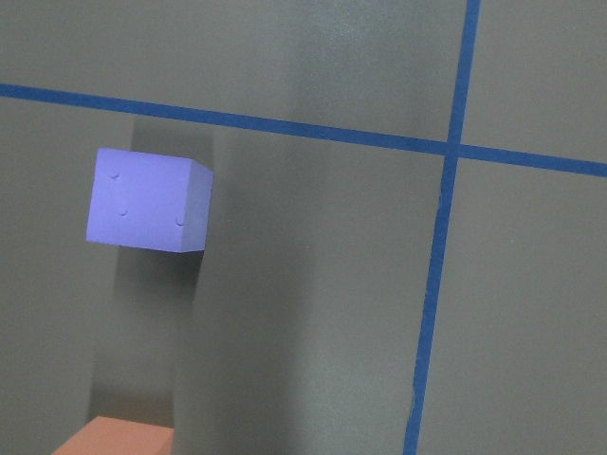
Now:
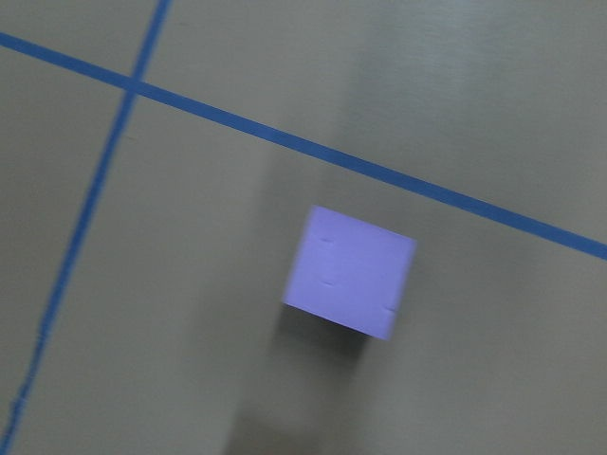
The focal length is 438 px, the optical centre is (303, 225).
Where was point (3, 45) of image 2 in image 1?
out of view
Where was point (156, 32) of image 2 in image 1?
out of view
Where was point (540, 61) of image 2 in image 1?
out of view
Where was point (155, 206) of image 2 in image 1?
out of view
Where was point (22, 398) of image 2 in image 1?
out of view
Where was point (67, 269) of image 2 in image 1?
out of view
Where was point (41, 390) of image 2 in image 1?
out of view
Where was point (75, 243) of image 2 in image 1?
out of view
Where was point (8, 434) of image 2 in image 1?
out of view
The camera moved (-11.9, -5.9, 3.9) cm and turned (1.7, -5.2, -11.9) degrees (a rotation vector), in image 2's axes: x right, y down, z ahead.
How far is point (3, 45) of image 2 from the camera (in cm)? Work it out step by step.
Match in image 1: out of view, so can't triangulate
Depth ≈ 34.4 cm
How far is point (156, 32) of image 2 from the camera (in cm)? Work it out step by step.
Match in image 1: out of view, so can't triangulate
Depth ≈ 33.2 cm
